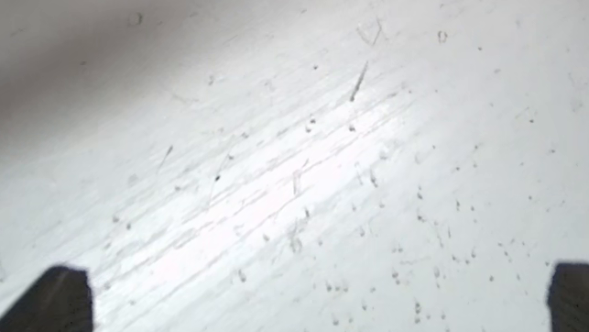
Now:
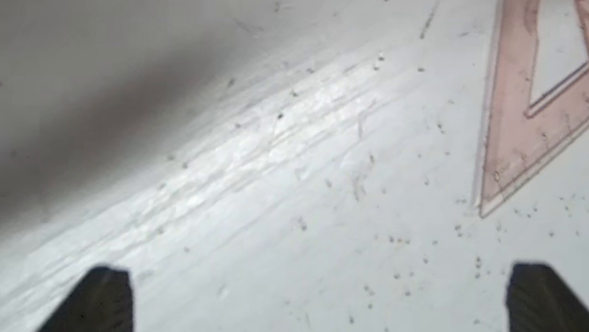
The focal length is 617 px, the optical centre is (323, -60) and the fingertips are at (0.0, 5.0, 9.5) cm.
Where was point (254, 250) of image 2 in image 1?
[196, 300]
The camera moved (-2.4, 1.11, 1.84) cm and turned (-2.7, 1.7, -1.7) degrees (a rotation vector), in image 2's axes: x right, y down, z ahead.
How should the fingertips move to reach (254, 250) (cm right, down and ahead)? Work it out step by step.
In image 1: (196, 300)
Lens distortion: small
With the camera's turn undone = (196, 300) rotated by (2.7, -1.7, 1.7) degrees = (170, 260)
Disparity in x = 170 − 254 = -84 px
Pixels from centre = 170 − 323 = -153 px
Depth = (focal length × move right − pixels from centre × move ahead) ÷ disparity = (617 × (-2.4) − (-153) × 1.84) ÷ (-84) = (-1480.8 − (-281.52)) ÷ (-84) = -1199.28 ÷ (-84) = 14.3 cm
Right of the camera ≈ -1.6 cm
Down from the camera ≈ 6.7 cm
Offset = (right, down, depth) − fingertips = (-1.6, 6.7, 14.3) − (0.0, 5.0, 9.5) = (-1.6, 1.7, 4.8) cm
Would closing now pinch that exact spot? no
